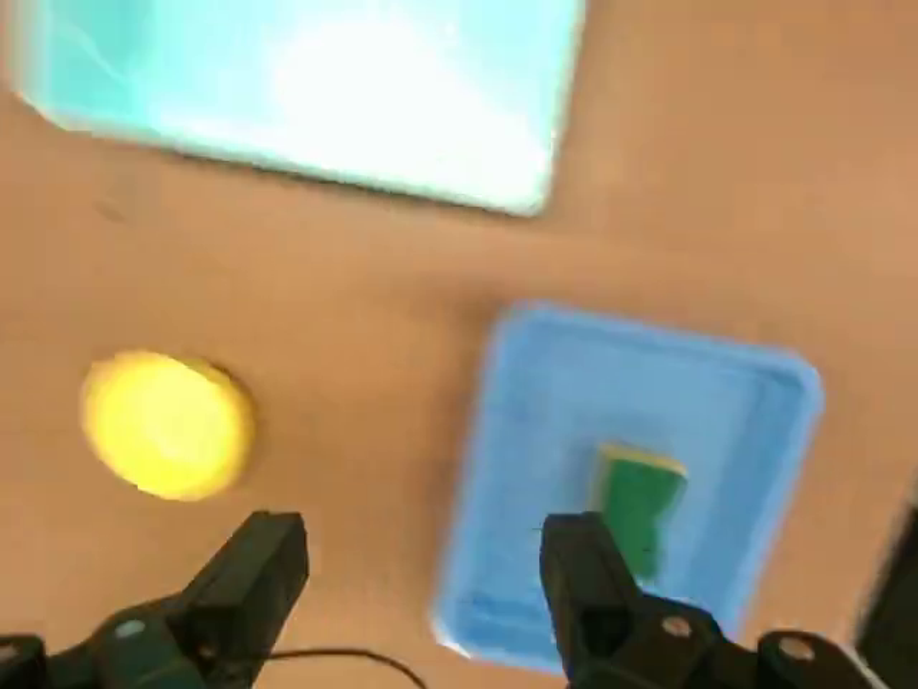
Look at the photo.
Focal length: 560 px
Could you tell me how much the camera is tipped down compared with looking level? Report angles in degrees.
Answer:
76
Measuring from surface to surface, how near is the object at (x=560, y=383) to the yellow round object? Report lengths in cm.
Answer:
18.1
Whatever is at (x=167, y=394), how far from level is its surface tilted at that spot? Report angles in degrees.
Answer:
1
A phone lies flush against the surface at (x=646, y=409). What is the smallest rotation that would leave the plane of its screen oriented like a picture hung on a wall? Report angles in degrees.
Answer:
89
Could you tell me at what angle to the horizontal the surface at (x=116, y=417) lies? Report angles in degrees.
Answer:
57
